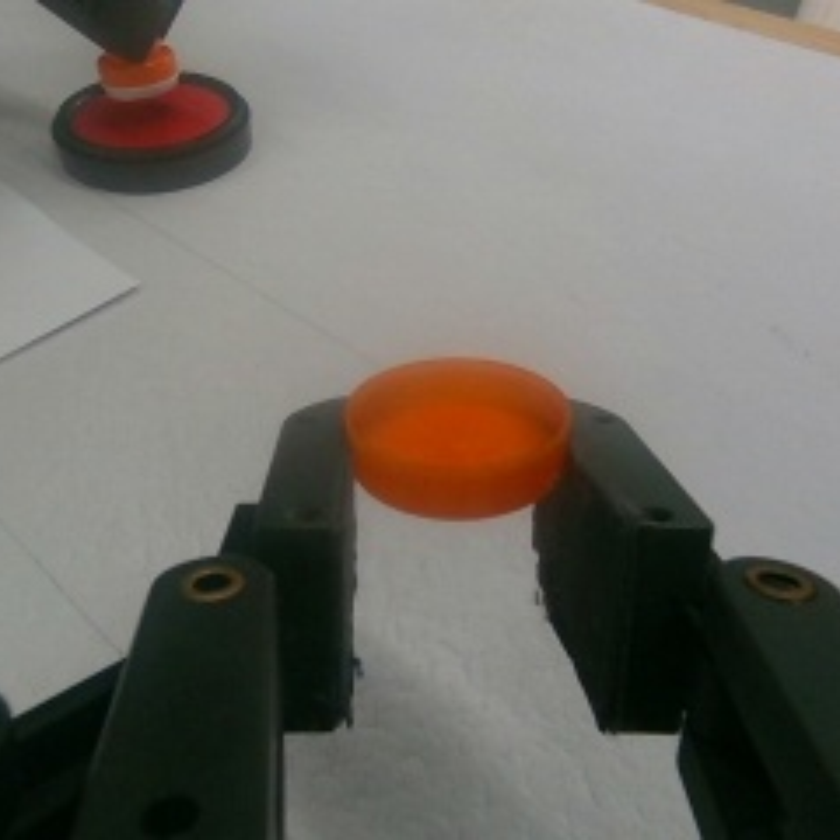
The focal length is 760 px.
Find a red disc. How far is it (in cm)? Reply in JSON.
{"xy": [166, 120], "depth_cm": 26.6}
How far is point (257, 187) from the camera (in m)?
0.259
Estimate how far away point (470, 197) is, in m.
0.256
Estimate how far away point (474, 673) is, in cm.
14.1
